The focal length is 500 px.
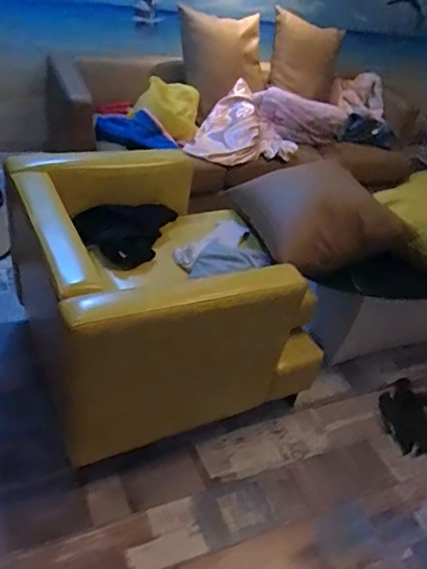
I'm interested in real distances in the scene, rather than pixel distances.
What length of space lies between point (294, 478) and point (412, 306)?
1.165 m

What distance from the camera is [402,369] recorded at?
1.923 meters

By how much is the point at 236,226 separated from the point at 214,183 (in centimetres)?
55.2

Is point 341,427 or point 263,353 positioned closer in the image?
point 263,353

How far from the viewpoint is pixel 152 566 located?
121.8 centimetres

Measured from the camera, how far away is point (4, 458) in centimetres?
137.8

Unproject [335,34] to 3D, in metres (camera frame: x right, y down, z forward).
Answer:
(0.611, -1.251, 2.518)

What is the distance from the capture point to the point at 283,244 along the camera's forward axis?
1.602 m

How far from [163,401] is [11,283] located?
0.853m

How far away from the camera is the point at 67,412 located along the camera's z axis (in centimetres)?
149.0

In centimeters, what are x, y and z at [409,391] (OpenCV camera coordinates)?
(67.5, 36.7, 170.5)

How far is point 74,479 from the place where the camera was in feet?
4.384

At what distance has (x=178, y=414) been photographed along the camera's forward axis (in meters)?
1.406

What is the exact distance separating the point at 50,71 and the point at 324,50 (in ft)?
4.494

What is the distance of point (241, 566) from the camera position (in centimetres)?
124.2

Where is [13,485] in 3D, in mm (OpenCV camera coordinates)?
(-531, 534, 1312)

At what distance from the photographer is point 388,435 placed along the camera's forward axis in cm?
161.4

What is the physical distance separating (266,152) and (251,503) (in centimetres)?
141.3

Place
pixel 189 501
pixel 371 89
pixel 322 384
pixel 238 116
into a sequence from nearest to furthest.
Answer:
pixel 189 501 → pixel 322 384 → pixel 238 116 → pixel 371 89

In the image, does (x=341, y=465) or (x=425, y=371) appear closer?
(x=341, y=465)

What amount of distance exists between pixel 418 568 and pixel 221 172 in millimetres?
1566

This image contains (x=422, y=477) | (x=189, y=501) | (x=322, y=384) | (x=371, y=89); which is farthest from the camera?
(x=371, y=89)

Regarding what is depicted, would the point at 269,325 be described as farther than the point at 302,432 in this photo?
No
